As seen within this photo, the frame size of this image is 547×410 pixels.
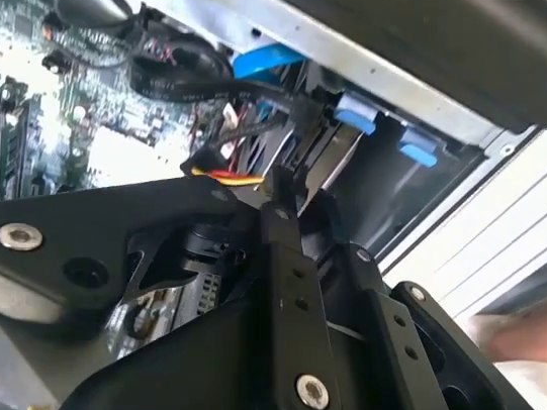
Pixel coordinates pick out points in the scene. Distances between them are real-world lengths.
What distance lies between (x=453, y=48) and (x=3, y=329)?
0.139 metres

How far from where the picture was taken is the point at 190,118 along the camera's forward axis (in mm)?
315

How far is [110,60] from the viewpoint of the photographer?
28.9cm

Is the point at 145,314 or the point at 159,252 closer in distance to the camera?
the point at 159,252

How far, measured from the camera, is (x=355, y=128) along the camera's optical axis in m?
0.168

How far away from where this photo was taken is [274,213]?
11.8 cm

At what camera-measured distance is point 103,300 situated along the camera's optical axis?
0.223 feet

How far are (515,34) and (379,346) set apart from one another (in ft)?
0.359

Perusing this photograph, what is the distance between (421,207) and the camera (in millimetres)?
185

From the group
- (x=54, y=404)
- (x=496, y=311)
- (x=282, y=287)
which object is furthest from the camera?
(x=496, y=311)

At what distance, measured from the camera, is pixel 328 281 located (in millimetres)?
120

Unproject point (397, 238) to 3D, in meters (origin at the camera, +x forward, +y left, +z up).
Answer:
(0.192, -0.060, -0.017)

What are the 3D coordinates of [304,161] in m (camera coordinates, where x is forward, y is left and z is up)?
(0.181, -0.014, 0.020)

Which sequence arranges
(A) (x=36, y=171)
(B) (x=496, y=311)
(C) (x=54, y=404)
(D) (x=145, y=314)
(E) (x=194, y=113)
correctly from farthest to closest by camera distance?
(B) (x=496, y=311), (D) (x=145, y=314), (A) (x=36, y=171), (E) (x=194, y=113), (C) (x=54, y=404)

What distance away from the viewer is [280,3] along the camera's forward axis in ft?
0.401

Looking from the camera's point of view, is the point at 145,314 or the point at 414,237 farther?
the point at 145,314

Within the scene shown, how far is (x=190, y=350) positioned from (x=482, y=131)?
13.0 centimetres

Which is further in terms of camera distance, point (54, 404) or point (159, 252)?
point (159, 252)

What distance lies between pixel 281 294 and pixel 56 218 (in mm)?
47

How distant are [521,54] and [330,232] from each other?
86 mm

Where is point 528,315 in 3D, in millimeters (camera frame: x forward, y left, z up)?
(739, -486, -211)

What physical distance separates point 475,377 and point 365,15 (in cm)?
10.5

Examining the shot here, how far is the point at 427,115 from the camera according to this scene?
14.3cm
